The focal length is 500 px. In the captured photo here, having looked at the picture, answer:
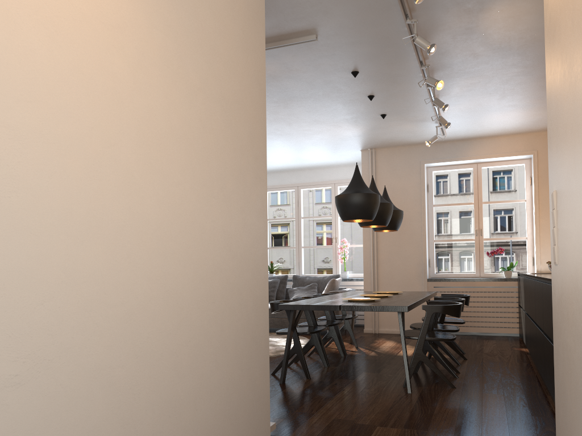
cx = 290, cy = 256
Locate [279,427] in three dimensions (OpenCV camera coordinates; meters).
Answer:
(-0.07, 1.06, 3.11)

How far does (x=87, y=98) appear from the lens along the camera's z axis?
1472 millimetres

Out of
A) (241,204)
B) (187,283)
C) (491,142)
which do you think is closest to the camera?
(187,283)

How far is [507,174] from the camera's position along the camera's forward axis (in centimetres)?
5405

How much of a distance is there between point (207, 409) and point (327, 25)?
295 cm

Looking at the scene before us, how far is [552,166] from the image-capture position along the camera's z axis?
2077 mm

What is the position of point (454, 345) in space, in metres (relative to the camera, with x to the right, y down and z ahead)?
(1.86, 1.02, 5.71)

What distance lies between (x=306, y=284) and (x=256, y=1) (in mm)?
5922

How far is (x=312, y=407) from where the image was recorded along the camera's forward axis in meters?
3.54

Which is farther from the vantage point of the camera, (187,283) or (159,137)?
(187,283)

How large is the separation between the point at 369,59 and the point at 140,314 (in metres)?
3.50

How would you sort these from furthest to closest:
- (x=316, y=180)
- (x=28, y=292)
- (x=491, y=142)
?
(x=316, y=180), (x=491, y=142), (x=28, y=292)

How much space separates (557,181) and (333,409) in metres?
2.17

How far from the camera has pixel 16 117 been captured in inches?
49.1

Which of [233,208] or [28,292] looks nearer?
[28,292]

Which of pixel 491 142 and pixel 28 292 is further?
pixel 491 142

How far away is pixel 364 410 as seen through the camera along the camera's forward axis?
3453 millimetres

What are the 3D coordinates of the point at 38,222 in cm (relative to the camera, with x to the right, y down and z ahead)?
(-65, -9, 130)

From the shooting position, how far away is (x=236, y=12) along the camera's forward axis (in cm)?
239

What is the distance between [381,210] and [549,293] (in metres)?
1.95

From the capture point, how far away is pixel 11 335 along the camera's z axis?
4.00 feet

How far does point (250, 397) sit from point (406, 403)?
62.5 inches

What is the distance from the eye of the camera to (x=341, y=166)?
8787 mm
